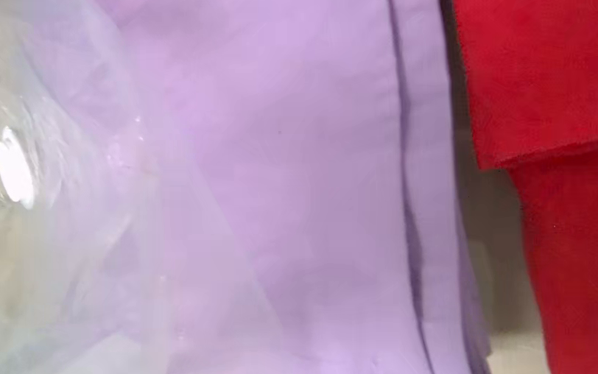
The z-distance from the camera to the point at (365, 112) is 17.4 centimeters.
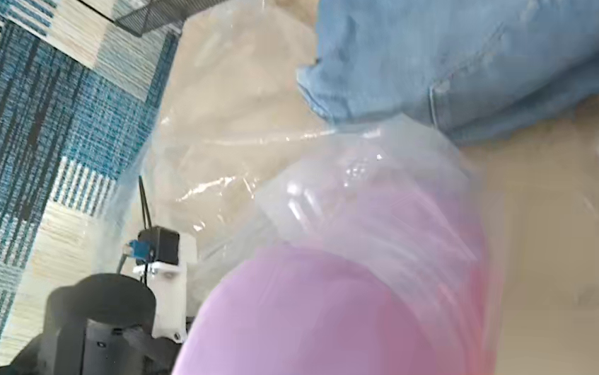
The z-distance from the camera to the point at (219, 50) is 70.3 centimeters.
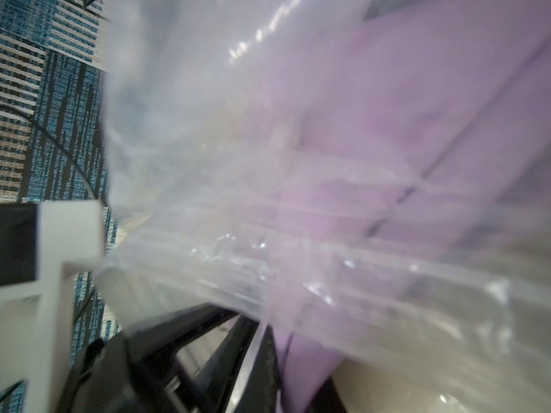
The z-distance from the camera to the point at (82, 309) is 47.0 centimeters.
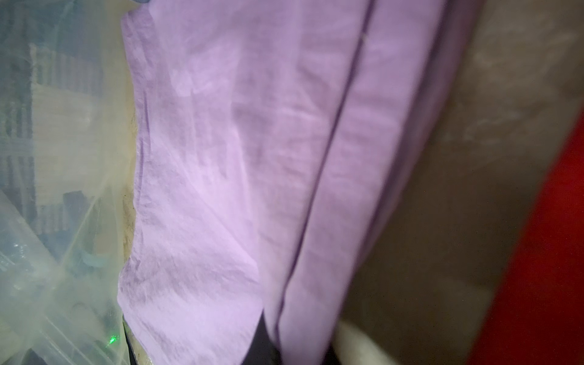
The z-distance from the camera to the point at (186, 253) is 14.3 centimeters.
